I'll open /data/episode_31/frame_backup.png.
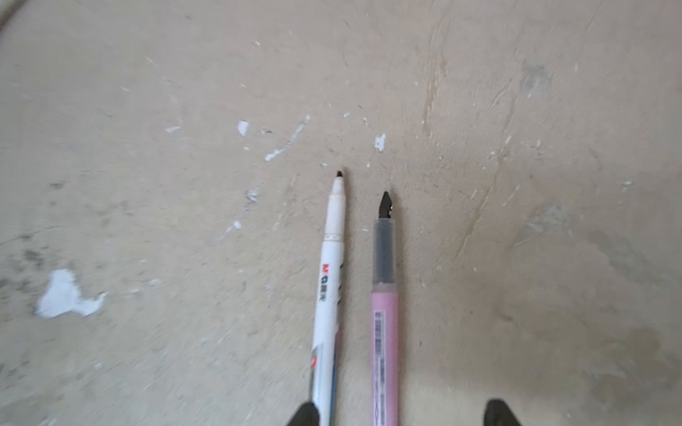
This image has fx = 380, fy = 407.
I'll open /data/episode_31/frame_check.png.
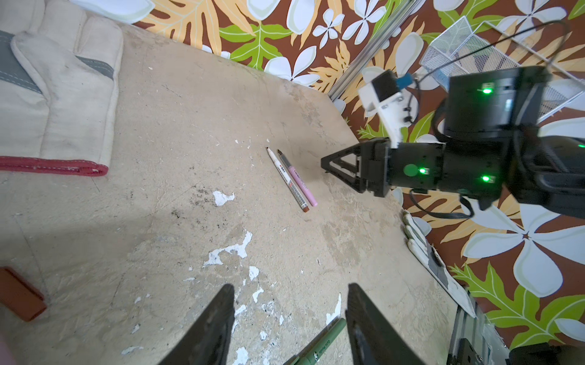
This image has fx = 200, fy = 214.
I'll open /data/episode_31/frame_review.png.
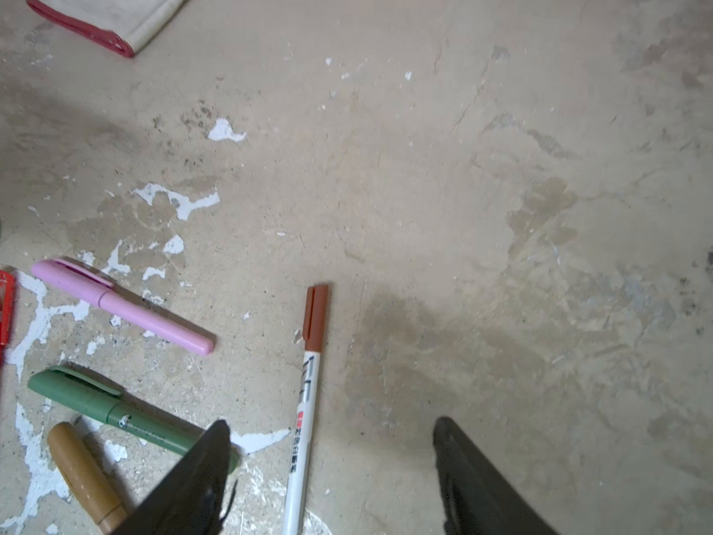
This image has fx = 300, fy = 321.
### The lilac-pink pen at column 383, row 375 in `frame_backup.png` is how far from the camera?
Depth: 0.155 m.

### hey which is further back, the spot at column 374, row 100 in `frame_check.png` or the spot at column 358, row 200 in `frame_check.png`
I think the spot at column 358, row 200 in `frame_check.png`.

